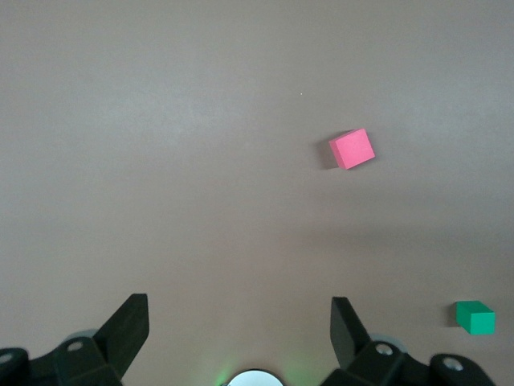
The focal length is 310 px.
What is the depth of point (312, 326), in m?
0.711
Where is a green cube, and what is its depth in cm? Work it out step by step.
Pixel: (475, 317)
Opposite edges: (475, 301), (475, 334)
Size in pixels = 334 - 301 = 33 px
Actual size ~ 6.9 cm
Distance = focal length * actual size / size in pixels = 310 * 6.9 / 33 = 64.8 cm
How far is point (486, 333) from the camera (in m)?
0.649
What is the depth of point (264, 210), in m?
0.669
